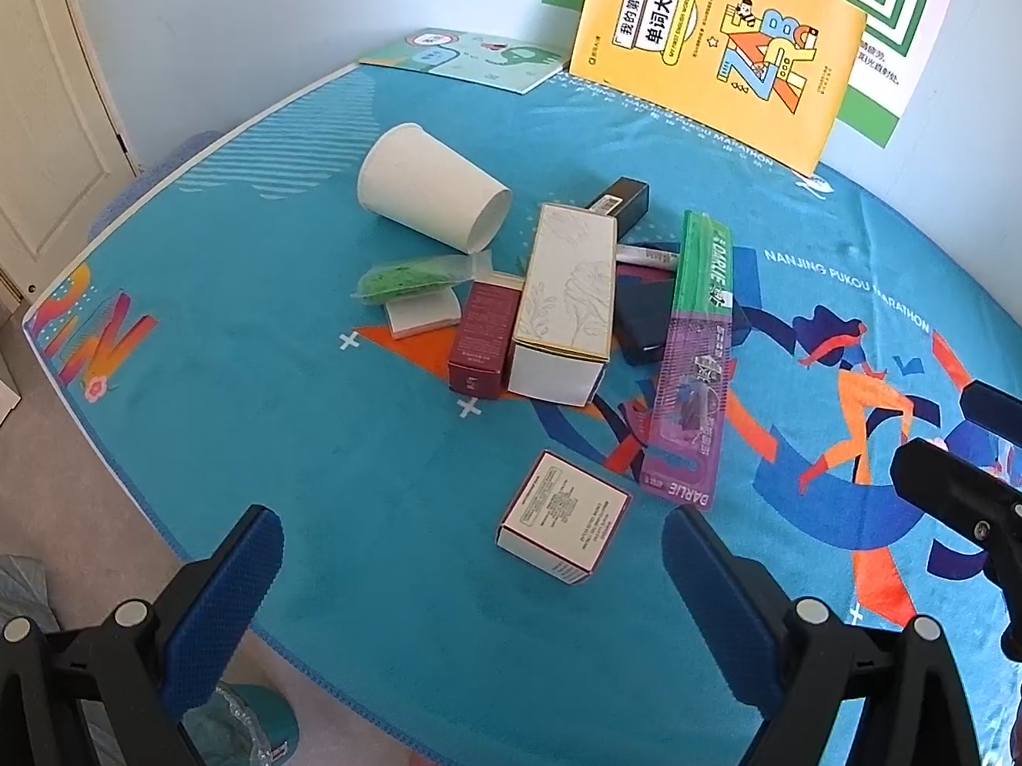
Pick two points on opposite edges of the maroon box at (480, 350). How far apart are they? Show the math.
Real size ≈ 7.0 cm
Edge pixels: (472, 396), (494, 275)
Size in the image = sqrt((494 - 472)^2 + (396 - 275)^2) = 123 px
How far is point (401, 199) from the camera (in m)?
0.287
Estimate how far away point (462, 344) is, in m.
0.242
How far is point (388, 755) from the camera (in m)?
0.711
